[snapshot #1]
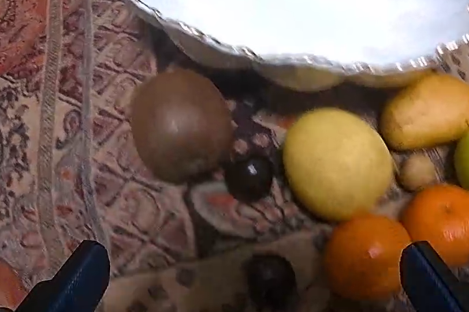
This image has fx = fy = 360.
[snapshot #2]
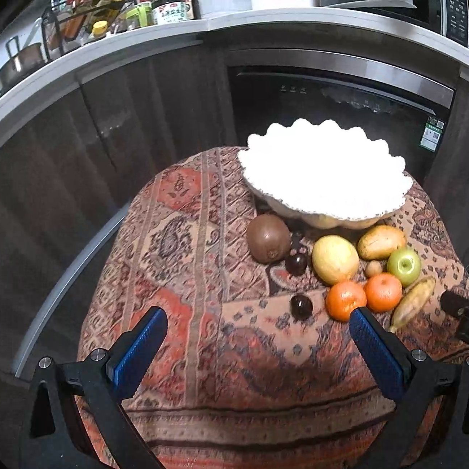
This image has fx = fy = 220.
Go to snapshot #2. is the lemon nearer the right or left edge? Right
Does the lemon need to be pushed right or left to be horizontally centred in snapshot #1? Left
